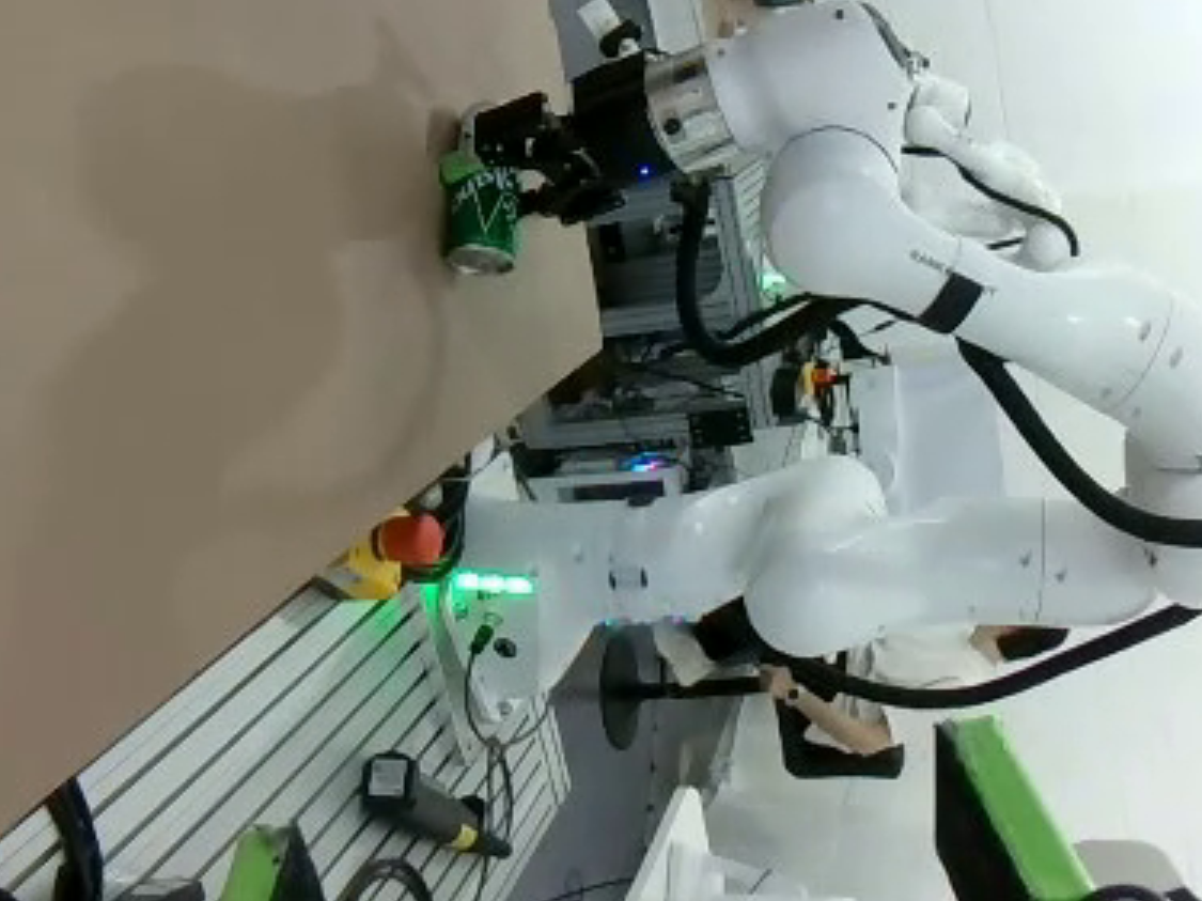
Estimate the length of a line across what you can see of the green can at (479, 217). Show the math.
True size ~ 8.5 cm
Edges: (479, 158), (479, 274)
Apparent size = 274 - 158 = 116 px
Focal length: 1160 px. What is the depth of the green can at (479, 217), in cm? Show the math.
Distance = focal length * true size / apparent size = 1160 * 8.5 / 116 = 85.0 cm
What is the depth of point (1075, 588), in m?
0.843
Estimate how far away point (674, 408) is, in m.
3.060
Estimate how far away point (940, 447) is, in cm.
274.5
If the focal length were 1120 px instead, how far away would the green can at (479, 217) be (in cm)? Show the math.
Distance = focal length * true size / apparent size = 1120 * 8.5 / 116 = 82.1 cm
